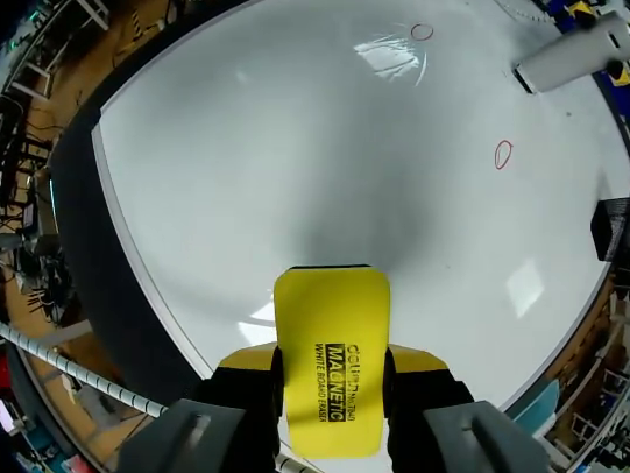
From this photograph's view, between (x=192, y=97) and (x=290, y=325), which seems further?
(x=192, y=97)

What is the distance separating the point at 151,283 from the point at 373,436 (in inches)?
8.16

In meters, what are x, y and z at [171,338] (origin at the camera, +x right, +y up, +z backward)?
(-0.133, -0.091, -0.183)

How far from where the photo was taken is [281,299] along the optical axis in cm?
9.8

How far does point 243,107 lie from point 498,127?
24.5cm

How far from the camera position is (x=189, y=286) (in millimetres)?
183

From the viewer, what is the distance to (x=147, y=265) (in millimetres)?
184

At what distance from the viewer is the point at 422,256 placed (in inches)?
7.05

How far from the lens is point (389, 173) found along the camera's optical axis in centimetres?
18.0

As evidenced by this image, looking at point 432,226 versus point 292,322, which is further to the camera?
point 432,226

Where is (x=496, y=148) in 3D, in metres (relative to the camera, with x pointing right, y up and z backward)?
(0.173, 0.087, -0.178)

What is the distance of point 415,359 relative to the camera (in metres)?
0.085

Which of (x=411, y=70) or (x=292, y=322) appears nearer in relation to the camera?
(x=292, y=322)

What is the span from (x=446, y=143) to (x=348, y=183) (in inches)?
3.78

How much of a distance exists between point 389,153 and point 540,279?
0.212 meters

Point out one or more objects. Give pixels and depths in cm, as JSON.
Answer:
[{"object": "yellow eraser", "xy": [330, 358], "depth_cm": 9.4}]

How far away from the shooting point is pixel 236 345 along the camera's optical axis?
0.597ft

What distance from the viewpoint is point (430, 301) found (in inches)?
7.03
